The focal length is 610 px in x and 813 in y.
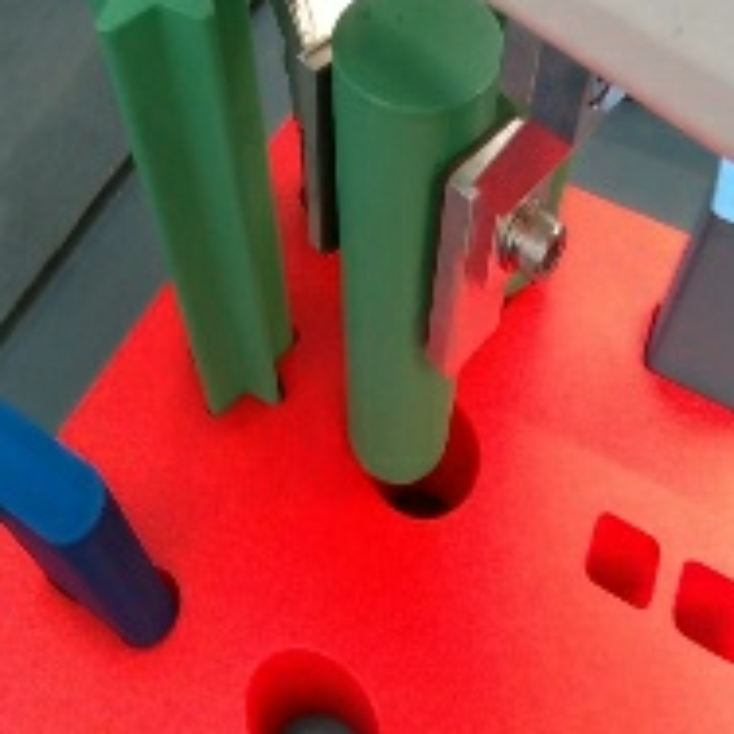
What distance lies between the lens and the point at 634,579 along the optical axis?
19.0cm

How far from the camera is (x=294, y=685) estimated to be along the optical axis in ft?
0.601

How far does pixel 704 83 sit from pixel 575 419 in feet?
0.468

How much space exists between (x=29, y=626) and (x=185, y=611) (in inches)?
1.75

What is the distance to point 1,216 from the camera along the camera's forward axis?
285 millimetres

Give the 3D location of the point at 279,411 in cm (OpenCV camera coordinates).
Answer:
(-2.9, 1.1, 20.1)

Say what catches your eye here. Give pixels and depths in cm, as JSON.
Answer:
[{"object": "board", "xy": [497, 677], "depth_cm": 16.0}, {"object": "star-topped peg", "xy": [197, 169], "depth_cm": 15.1}]

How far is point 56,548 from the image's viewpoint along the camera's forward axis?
4.99 inches

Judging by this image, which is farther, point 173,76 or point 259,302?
point 259,302

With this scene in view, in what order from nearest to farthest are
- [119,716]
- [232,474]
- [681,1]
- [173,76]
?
[681,1]
[173,76]
[119,716]
[232,474]

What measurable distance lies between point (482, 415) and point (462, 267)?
0.276 feet

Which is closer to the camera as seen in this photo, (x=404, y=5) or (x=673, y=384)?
(x=404, y=5)

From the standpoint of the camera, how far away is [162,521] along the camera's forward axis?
18.3 centimetres

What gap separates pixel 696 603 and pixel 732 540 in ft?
0.060

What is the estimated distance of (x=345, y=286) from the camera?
6.03 inches

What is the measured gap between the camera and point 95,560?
0.437 ft

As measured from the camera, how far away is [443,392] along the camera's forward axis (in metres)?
0.168

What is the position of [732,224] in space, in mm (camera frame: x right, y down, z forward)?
(99, -29, 167)
